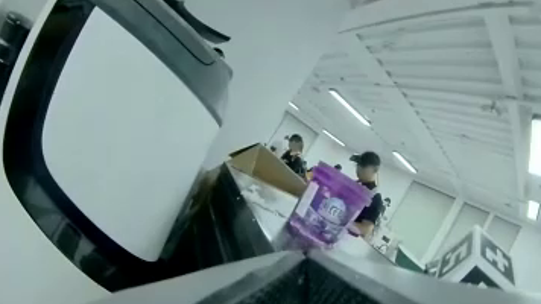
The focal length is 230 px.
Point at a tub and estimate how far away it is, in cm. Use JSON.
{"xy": [332, 205], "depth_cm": 49.5}
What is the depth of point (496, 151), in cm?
277.9
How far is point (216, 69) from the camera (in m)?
0.33
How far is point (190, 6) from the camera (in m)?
1.23
